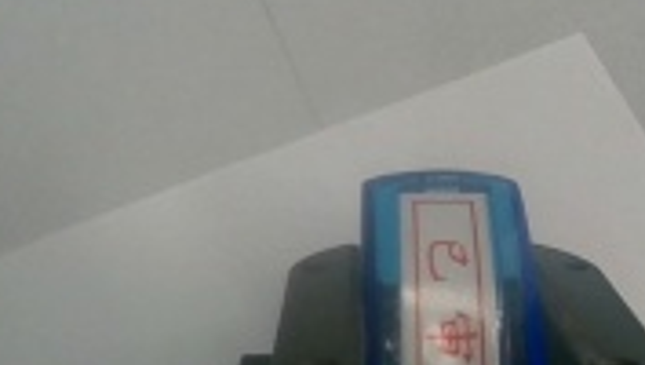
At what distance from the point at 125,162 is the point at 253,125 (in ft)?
0.082

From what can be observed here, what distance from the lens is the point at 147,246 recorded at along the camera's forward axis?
14.6 cm

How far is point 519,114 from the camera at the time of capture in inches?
6.19

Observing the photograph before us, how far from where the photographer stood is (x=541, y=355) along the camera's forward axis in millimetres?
86

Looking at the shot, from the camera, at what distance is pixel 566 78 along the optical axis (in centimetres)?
16.1

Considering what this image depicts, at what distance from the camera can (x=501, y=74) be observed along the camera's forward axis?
16.1 cm

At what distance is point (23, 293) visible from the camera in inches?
5.58

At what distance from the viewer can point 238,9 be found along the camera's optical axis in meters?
0.169

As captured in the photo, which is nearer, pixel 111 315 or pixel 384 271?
pixel 384 271

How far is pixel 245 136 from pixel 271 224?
1.9cm

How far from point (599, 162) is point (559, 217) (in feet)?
0.049

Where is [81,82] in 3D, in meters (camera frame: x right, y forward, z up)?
(-0.047, 0.161, 0.019)

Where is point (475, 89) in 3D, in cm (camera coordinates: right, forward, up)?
(3.1, 16.0, 1.8)

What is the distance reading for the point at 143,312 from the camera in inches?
5.51

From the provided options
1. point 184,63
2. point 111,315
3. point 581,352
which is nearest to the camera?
point 581,352

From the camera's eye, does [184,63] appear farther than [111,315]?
Yes

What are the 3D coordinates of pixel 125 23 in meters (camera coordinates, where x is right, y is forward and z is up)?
(-0.040, 0.167, 0.032)

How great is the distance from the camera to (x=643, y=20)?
0.168 meters

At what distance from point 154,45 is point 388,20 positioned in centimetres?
4.8

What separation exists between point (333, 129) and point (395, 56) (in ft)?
0.070

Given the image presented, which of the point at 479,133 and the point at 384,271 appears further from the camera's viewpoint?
the point at 479,133

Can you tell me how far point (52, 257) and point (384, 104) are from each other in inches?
2.71

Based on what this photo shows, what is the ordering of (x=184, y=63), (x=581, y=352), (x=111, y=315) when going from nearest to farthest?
(x=581, y=352) → (x=111, y=315) → (x=184, y=63)
